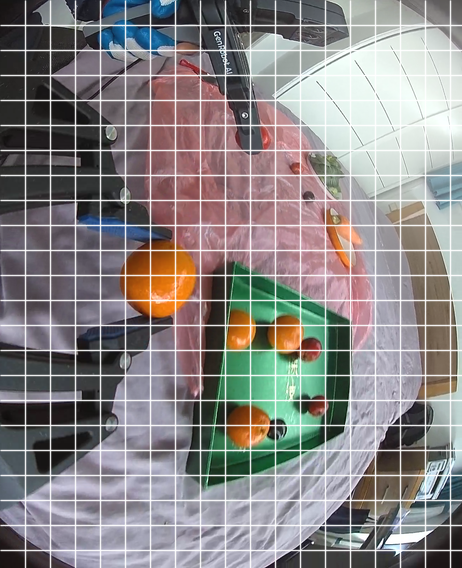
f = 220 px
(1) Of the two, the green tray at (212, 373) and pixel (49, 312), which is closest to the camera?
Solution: pixel (49, 312)
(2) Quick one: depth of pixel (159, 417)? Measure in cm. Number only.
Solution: 14.4
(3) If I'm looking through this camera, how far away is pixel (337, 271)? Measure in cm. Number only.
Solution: 41.4
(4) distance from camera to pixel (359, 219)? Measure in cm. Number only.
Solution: 76.9
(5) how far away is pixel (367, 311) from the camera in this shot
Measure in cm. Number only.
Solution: 44.7
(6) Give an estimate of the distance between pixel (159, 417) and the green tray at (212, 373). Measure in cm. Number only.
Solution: 6.0
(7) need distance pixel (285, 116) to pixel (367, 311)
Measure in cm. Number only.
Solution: 58.9
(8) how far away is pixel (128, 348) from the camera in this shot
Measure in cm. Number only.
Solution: 8.0
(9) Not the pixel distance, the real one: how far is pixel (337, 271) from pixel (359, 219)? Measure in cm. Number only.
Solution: 53.7
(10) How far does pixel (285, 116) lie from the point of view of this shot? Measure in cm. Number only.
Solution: 50.5
